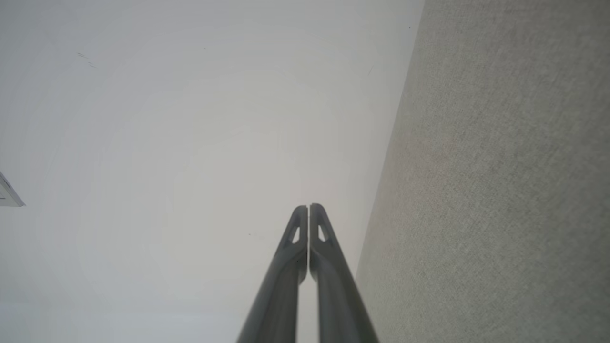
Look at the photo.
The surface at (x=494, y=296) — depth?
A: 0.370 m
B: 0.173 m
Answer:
B
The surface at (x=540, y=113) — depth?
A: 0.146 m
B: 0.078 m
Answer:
A
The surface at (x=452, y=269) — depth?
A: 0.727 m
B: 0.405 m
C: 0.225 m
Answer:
C
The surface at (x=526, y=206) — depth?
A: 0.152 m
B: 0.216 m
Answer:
A
